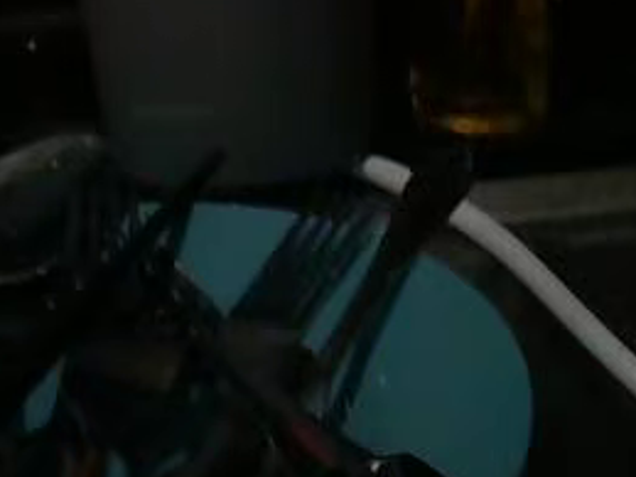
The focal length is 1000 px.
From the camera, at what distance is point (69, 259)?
0.906 ft

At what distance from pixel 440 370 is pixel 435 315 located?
0.065ft

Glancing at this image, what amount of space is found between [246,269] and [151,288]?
27mm

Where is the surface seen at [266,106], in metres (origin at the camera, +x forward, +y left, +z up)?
(0.367, 0.019, 0.047)

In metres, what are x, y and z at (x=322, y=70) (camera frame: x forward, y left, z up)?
(0.374, -0.001, 0.061)

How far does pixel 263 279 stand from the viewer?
0.264 metres

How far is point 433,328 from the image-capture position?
223 millimetres

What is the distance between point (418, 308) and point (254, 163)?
155 mm

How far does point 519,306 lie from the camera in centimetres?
38.4

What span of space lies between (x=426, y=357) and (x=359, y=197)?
0.618ft

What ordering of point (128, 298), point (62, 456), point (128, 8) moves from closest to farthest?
point (62, 456), point (128, 298), point (128, 8)

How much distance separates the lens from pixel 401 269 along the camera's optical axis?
9.60 inches

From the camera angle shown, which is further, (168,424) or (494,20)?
(494,20)

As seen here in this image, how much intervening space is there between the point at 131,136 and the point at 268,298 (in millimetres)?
149

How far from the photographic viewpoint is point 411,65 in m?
0.439

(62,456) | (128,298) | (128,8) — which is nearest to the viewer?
(62,456)

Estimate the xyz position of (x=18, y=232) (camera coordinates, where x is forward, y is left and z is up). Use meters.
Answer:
(0.275, 0.083, 0.002)

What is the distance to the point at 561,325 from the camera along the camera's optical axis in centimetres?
38.6

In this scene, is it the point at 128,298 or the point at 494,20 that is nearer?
the point at 128,298

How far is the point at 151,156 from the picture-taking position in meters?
0.378

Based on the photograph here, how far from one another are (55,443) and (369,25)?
0.243 meters

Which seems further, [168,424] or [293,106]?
[293,106]

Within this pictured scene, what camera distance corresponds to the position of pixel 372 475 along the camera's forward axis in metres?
0.102
